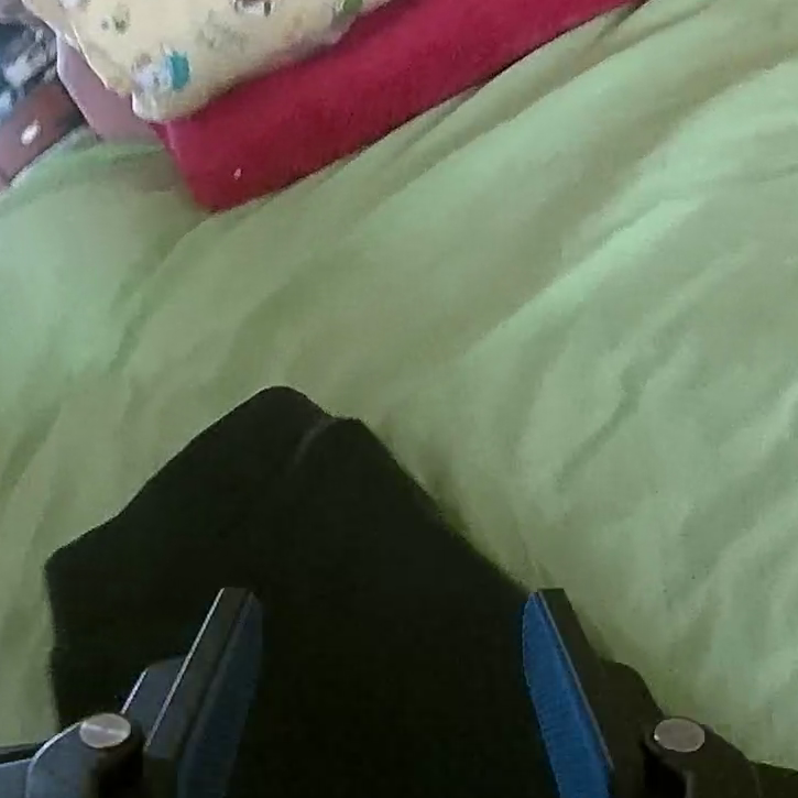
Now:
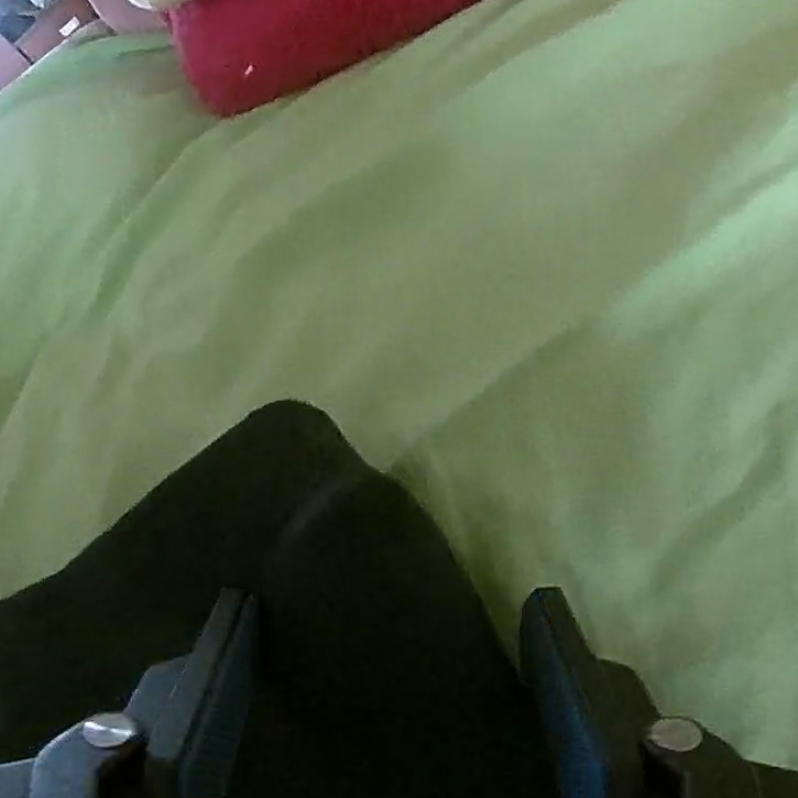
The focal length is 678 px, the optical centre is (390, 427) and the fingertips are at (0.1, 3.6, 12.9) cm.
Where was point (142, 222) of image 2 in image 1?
[153, 291]
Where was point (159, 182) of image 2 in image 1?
[165, 260]
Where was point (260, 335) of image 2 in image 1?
[263, 366]
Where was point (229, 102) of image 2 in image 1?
[221, 199]
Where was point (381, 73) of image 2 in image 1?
[343, 174]
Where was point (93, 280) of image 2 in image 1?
[112, 338]
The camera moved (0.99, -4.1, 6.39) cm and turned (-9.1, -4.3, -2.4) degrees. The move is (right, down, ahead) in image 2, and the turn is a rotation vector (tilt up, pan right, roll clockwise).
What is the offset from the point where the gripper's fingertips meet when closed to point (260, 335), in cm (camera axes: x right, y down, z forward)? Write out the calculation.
In image 1: (263, 366)
Lens distortion: small
Corrected for the turn = (263, 366) rotated by (9.1, 4.3, 2.4) degrees = (317, 252)
Shift in y = 252 - 335 = -83 px
Pixels from centre = 252 - 427 = -175 px
Depth = (focal length · move down - pixels from centre · move ahead) / shift = (678 · (-4.1) - (-175) · 6.39) / (-83) = (-2779.8 - (-1118.25)) / (-83) = -1661.55 / (-83) = 20.0 cm
Right of the camera = (x - centre x) · depth / focal length = (260 - 390) · 20.0 / 678 = -3.8 cm
Down from the camera = (y - centre y) · depth / focal length = (335 - 427) · 20.0 / 678 = -2.7 cm
Offset = (right, down, depth) - fingertips = (-3.8, -2.7, 20.0) - (0.1, 3.6, 12.9) = (-3.9, -6.3, 7.1) cm
Between the fingers? no
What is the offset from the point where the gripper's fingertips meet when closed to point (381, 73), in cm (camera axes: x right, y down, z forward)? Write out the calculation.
In image 1: (343, 174)
Lens distortion: too large to triangulate
Estimated depth ≈ 23.7 cm
Right of the camera ≈ -0.4 cm
Down from the camera ≈ -13.7 cm
Offset = (right, down, depth) - fingertips = (-0.4, -13.7, 23.7) - (0.1, 3.6, 12.9) = (-0.5, -17.3, 10.8) cm
Between the fingers? no
